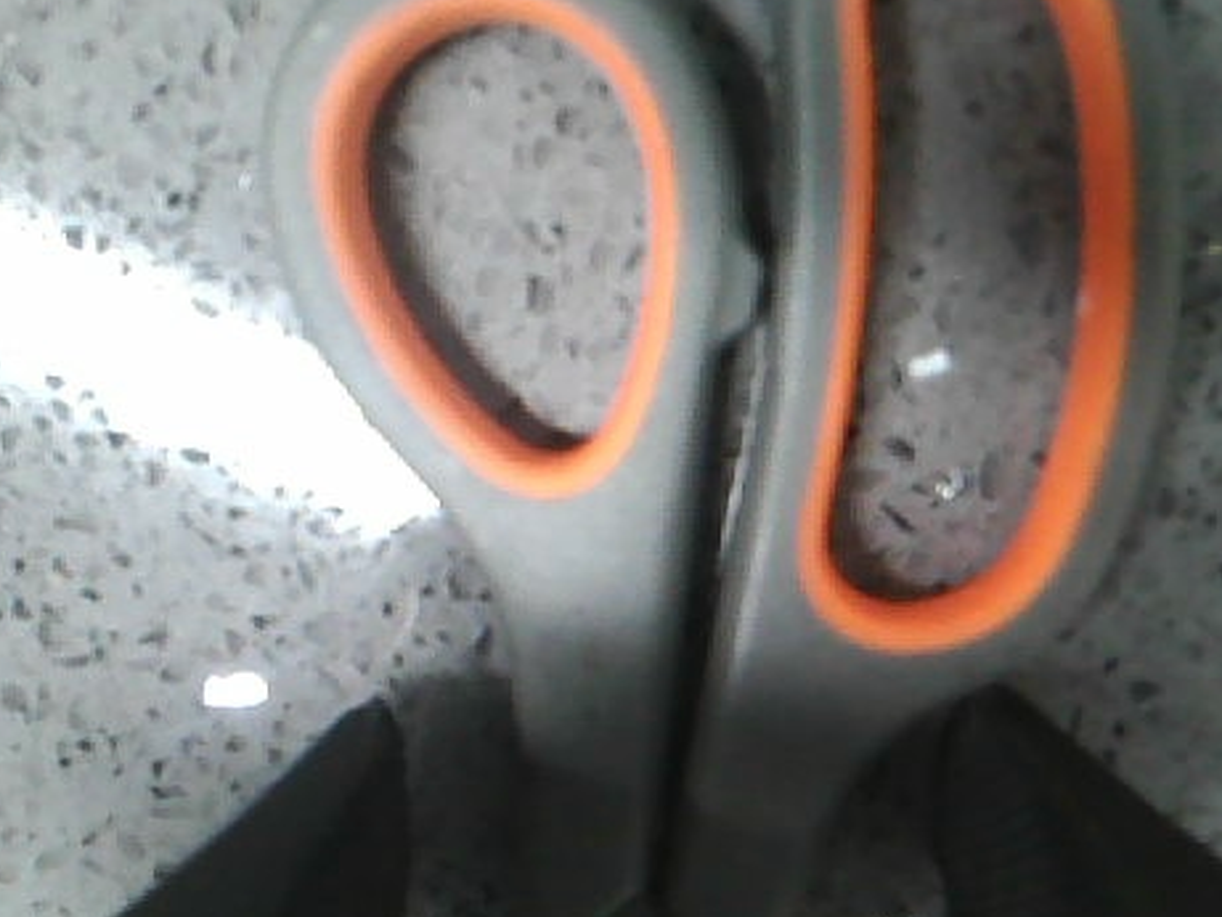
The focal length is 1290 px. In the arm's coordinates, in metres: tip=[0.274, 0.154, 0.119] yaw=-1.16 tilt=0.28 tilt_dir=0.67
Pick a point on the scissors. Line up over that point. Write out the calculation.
Scissors: pixel (698, 719)
Going straight down, the gripper lands at: (696, 787)
Offset right in the image ≈ 0.001 m
Offset up in the image ≈ 0.006 m
Image right, in the arm's axes = (cos(yaw), sin(yaw)) = (cos(-1.16), sin(-1.16)) = (0.399, -0.917)
Image up, in the arm's axes = (-sin(yaw), cos(yaw)) = (0.917, 0.399)
Move = offset right × image right + offset up × image up = 0.001 × (0.399, -0.917) + 0.006 × (0.917, 0.399) = (0.006, 0.001) m
Goal = tip + move = (0.274, 0.154) + (0.006, 0.001) = (0.280, 0.155) m
Distance to move = √(0.006² + 0.001²) = 0.006 m
Lined up before the move (within 0.02 m)? 0.006 < 0.02, so yes
